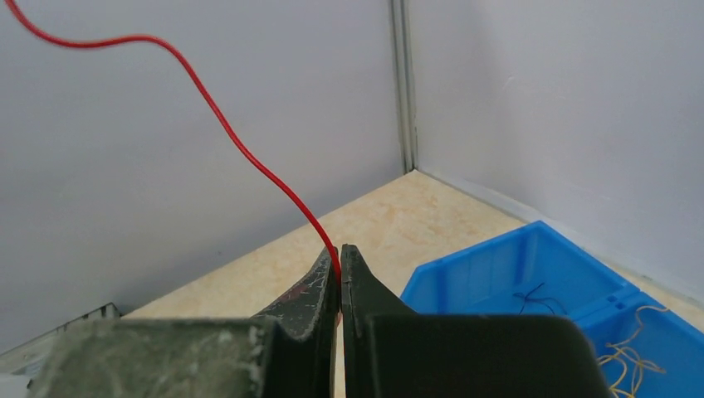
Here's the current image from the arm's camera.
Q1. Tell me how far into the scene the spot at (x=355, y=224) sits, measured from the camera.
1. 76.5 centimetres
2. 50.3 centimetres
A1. 1.

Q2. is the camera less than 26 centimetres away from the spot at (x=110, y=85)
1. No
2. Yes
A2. 1.

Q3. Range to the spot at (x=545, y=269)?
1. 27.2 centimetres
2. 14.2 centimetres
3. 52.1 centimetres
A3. 3.

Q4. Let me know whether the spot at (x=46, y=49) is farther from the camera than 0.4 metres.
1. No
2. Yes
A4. 2.

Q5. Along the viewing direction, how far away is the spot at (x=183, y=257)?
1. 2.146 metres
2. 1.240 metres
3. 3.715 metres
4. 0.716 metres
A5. 4.

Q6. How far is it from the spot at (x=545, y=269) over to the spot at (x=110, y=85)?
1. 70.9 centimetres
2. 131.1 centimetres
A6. 1.

